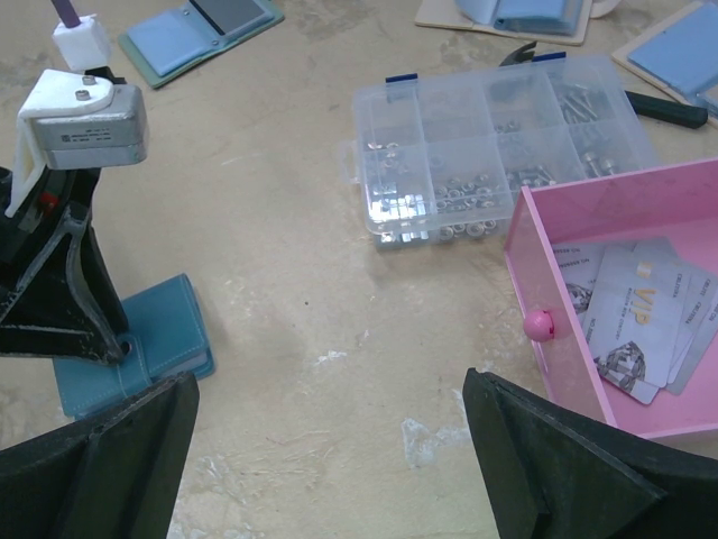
The surface at <77, 305> vs the surface at <337, 46>: is the first one farther from the camera? True or false?
false

Which is the closer of the two, the surface at <193, 382> or the surface at <181, 301>?
the surface at <193, 382>

Give me the range from the camera to the surface at <518, 130>.
about 36.5 cm

How far is the surface at <370, 361> from me, looking through this camera?
about 33.3 cm

Can you tell if the surface at <633, 250> is more than 81 cm away from the camera? True or false?
false

Checking: how far is the surface at <181, 301> from the surface at <337, 46>?
about 30.8 cm

